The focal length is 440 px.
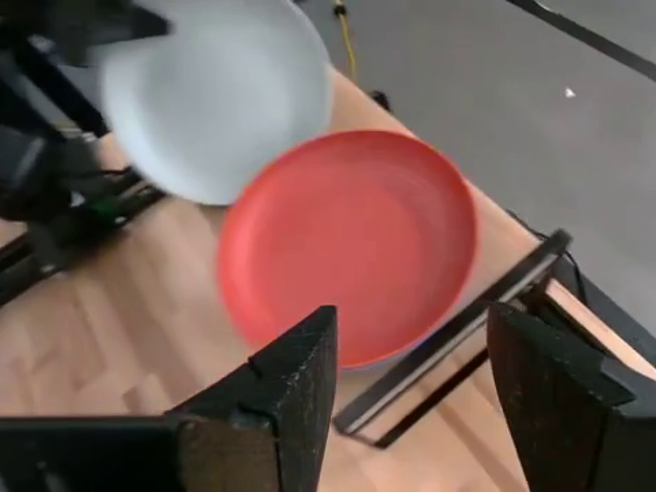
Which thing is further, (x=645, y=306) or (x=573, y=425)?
(x=645, y=306)

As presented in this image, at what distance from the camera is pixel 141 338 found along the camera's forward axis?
21.80 inches

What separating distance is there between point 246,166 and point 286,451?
376mm

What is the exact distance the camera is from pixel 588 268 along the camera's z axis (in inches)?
50.78

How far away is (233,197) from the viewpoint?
406 millimetres

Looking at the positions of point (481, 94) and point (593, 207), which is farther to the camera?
point (481, 94)

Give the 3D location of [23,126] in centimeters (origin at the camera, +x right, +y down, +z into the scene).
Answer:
(-54.2, -21.4, 84.9)

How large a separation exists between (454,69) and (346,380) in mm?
1782

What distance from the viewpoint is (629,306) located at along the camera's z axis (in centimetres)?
121.0

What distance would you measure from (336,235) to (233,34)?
219 mm

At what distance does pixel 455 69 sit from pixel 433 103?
20.4cm

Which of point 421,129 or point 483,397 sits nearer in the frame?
point 483,397

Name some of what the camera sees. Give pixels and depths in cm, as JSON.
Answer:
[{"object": "red plate", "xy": [351, 246], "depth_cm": 34.2}]

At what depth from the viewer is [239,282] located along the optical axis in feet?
1.122

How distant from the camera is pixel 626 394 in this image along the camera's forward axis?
5.9 cm

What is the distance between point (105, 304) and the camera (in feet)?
1.940

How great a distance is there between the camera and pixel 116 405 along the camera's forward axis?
52.0 cm

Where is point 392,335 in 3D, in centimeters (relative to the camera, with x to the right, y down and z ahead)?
(4.3, 5.8, 28.6)
